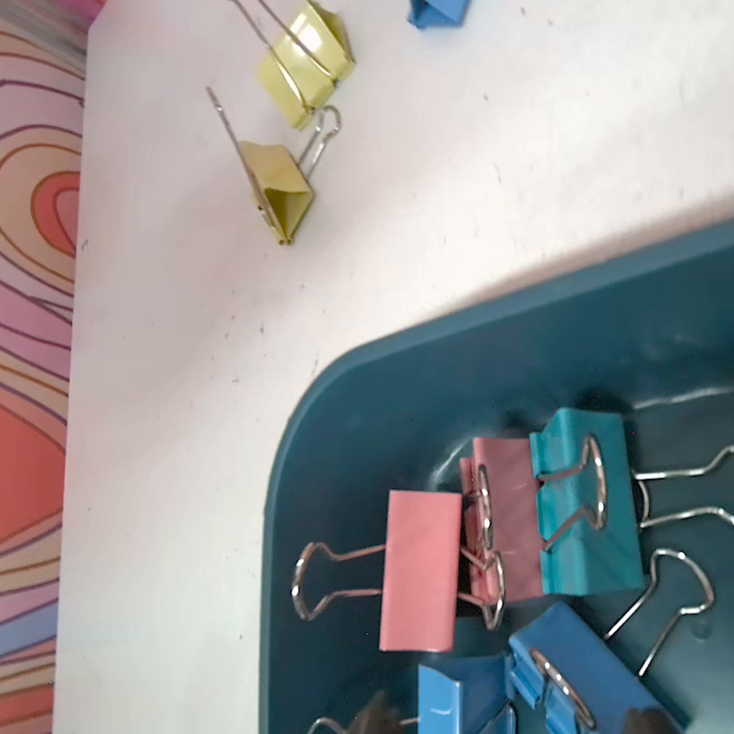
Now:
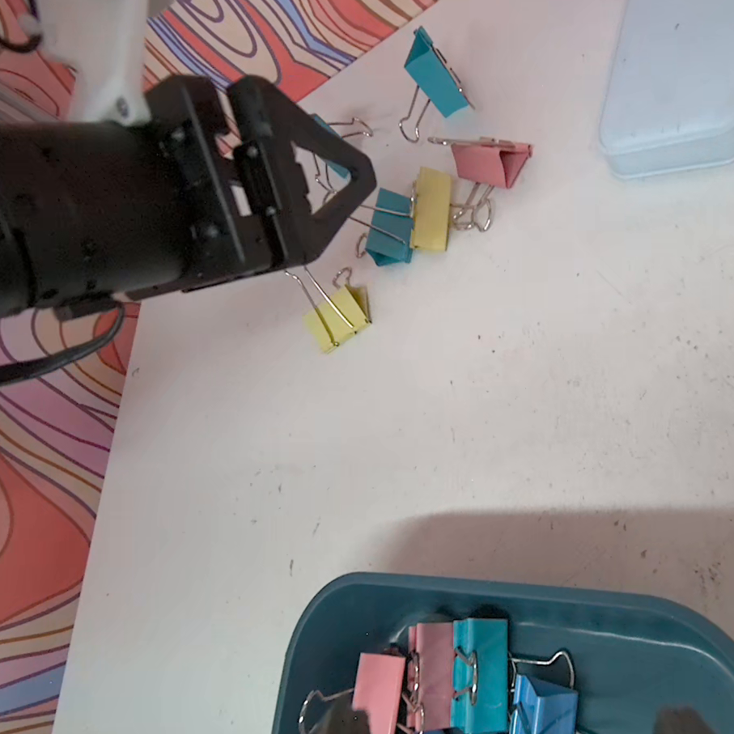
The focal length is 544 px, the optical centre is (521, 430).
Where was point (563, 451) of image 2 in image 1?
[692, 129]
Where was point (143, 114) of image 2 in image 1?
out of view
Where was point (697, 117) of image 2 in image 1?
out of view
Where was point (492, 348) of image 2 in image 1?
[541, 20]
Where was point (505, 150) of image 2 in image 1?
out of view
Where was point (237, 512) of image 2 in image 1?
[215, 374]
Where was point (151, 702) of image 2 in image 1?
[150, 624]
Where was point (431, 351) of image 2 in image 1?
[445, 66]
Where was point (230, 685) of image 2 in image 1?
[234, 590]
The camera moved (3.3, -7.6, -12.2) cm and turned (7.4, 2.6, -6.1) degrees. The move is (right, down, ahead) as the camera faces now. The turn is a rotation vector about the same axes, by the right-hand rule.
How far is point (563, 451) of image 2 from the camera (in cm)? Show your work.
Same point in image 1: (692, 129)
Lens distortion: small, but non-square pixels can throw off triangulation
Depth ≈ 31.9 cm
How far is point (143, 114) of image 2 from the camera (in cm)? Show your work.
Same point in image 1: out of view, so can't triangulate
Depth ≈ 21.4 cm
